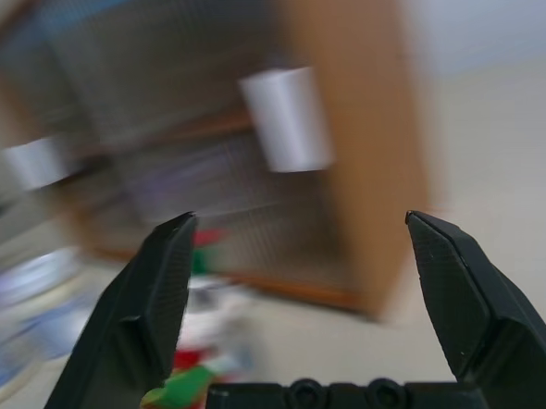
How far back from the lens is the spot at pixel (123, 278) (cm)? ~7.5 centimetres.
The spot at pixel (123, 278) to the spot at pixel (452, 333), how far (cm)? ~7.3 centimetres.
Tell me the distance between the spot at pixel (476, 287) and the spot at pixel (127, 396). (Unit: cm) ~7.2 centimetres.
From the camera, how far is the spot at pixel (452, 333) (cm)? ~8.1 centimetres.
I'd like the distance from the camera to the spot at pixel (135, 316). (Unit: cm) ~6.7 centimetres.
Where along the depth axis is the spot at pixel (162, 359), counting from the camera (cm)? ~7.5 centimetres.
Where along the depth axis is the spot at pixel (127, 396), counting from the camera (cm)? ~6.9 centimetres.
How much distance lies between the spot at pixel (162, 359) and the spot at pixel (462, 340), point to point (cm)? ~6.3 centimetres.
